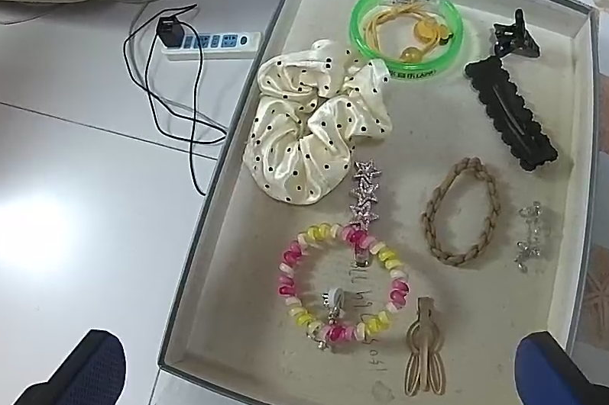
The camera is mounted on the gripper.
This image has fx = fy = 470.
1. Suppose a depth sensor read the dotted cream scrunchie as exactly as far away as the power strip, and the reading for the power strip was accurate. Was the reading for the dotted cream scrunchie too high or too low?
too high
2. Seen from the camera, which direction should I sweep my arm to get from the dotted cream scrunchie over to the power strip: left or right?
left
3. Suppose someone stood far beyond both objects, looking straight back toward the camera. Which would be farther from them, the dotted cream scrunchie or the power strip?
the dotted cream scrunchie
